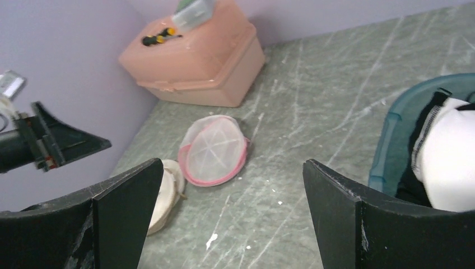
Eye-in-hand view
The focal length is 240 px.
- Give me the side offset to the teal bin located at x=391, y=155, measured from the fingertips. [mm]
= 199 to the right
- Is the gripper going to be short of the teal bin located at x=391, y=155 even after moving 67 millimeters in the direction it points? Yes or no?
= Yes.
